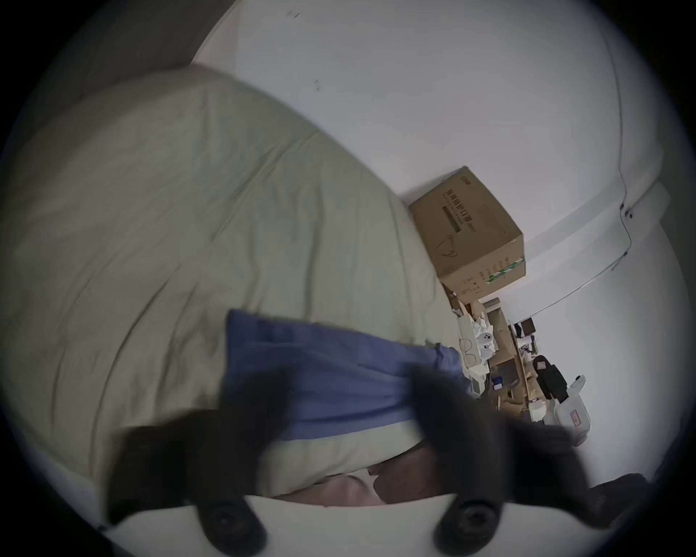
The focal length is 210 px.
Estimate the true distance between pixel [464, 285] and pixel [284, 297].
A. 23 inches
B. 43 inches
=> B.
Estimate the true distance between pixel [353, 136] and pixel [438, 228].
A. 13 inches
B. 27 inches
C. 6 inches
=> B.
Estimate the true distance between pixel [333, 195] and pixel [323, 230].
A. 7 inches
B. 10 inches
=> A.
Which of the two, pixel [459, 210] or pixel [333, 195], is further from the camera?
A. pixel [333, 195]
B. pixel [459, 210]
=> B.
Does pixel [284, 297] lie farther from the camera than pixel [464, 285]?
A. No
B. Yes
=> A.
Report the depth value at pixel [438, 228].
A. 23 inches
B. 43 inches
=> B.
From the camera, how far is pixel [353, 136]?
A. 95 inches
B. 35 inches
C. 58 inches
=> B.
